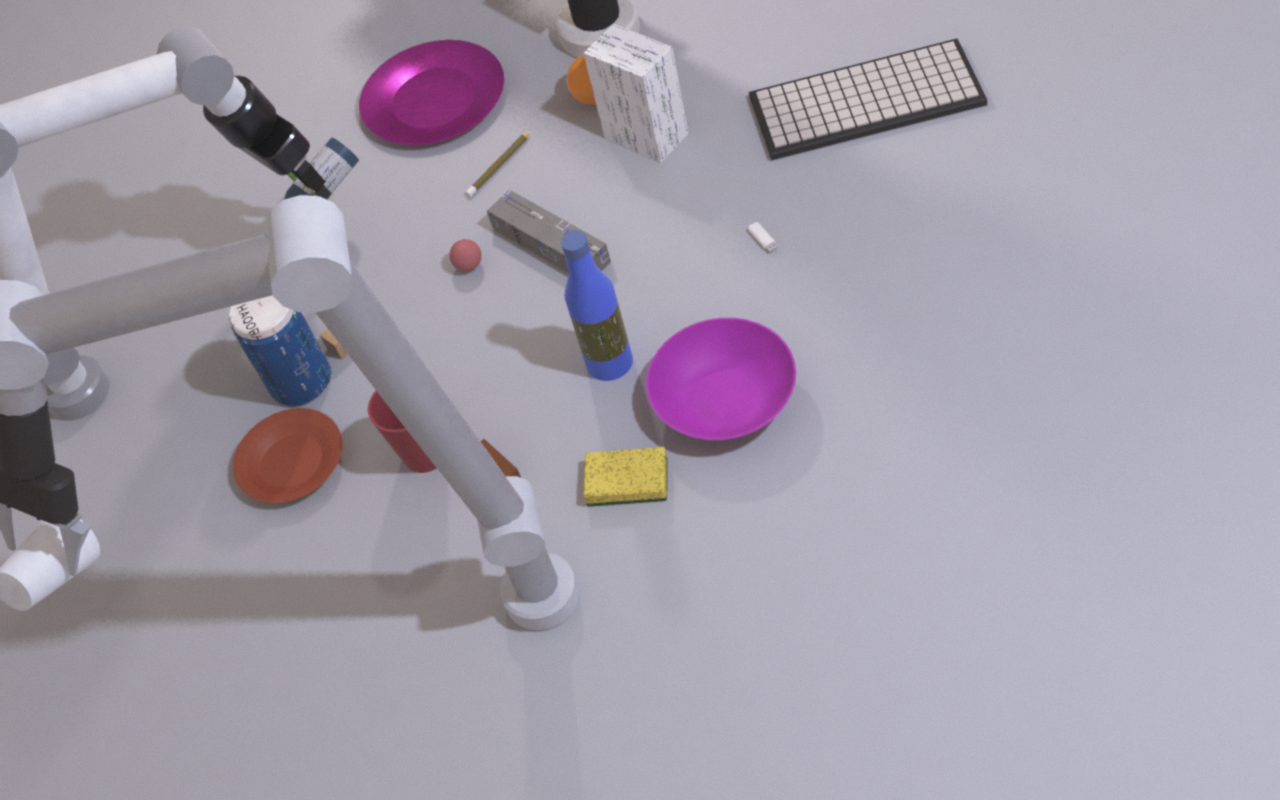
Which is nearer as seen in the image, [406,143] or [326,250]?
[326,250]

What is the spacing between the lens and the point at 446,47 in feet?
7.65

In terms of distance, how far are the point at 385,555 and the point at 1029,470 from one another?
0.75 meters

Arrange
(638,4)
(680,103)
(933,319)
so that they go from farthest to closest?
(638,4)
(680,103)
(933,319)

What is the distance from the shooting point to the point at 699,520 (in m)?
1.80

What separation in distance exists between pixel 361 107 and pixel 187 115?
0.947 ft

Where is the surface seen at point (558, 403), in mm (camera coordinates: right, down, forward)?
(-101, 4, 1927)

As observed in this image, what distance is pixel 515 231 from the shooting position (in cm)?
207.0

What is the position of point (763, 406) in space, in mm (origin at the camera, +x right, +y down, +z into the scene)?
(148, 8, 1867)

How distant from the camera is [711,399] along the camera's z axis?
188.8 cm

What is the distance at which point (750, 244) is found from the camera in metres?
2.03

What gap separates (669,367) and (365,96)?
0.72 m

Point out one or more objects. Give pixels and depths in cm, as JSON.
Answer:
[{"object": "sponge", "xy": [625, 476], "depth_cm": 181.8}, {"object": "jar", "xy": [281, 350], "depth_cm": 190.0}]

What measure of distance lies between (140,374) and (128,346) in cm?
5.7

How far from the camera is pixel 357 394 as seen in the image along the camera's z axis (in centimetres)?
198.7

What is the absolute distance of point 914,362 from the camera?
1.88 m

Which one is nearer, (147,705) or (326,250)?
(326,250)

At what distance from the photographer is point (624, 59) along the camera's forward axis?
2035mm
